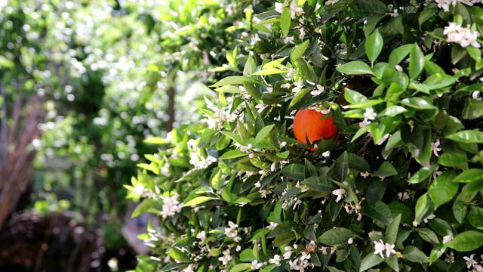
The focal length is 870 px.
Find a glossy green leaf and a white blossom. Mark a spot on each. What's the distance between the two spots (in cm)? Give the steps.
Glossy green leaf: pixel (443, 188), depth: about 127.4 cm
White blossom: pixel (461, 35), depth: about 125.1 cm
Difference across the image: about 22.1 cm
Depth difference = 127.4 - 125.1 = 2.3 cm
Straight-line distance = sqrt(difference across the image^2 + depth difference^2) = sqrt(22.1^2 + 2.3^2) = 22.2 cm
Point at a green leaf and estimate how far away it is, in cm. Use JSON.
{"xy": [355, 68], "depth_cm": 131.6}
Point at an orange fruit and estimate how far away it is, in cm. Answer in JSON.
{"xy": [312, 126], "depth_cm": 146.3}
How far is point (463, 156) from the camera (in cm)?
124.4
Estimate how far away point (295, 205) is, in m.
1.54
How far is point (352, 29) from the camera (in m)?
1.53
